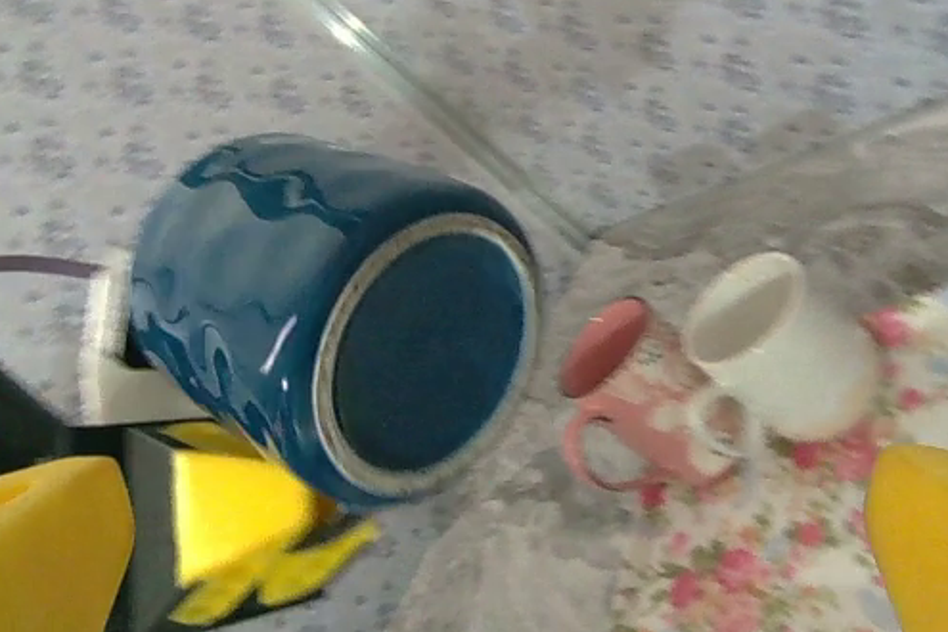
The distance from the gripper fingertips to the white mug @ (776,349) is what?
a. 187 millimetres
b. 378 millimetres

b.

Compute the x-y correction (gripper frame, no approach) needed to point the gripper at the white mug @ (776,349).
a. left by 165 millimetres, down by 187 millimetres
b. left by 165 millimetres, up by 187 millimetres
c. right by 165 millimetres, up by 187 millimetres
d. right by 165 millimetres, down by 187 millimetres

d.

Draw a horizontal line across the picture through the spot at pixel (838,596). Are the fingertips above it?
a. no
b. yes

b.

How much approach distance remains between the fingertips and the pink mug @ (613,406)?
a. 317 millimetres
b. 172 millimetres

a.

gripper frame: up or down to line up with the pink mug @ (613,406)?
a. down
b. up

a.

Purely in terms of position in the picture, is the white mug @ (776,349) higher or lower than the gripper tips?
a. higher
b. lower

a.

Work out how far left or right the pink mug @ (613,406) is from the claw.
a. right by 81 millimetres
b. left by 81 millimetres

a.

